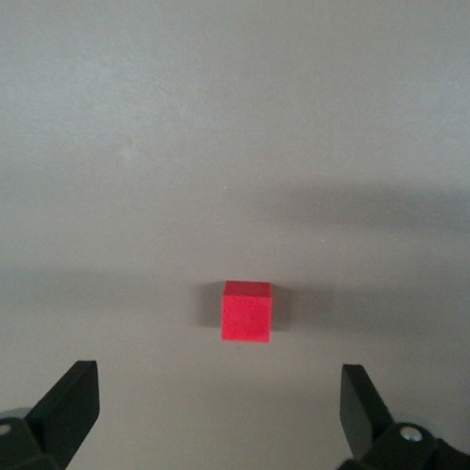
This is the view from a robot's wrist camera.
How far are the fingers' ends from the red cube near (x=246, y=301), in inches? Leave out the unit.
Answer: 4.6
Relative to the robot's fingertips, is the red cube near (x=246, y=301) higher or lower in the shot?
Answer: higher
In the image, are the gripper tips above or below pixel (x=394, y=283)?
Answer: below
